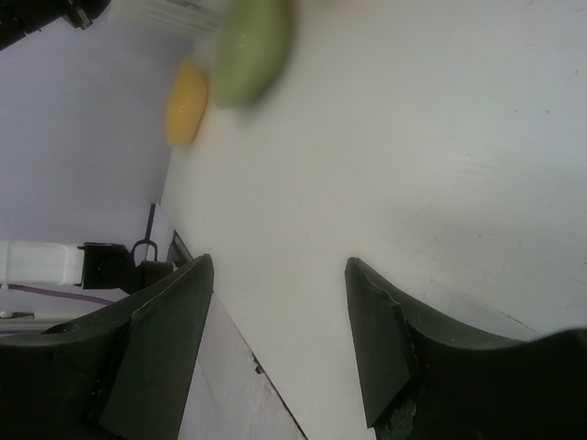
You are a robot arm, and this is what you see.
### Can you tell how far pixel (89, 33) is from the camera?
685mm

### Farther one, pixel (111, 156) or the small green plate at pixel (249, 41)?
Pixel (111, 156)

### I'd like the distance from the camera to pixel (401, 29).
239mm

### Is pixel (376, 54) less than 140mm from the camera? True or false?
False

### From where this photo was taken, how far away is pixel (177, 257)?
631mm

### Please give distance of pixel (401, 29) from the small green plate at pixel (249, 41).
266mm

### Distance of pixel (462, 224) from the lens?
183mm

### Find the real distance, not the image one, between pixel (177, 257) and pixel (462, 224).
537mm

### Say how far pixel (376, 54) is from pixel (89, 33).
671mm

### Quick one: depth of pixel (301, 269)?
302mm

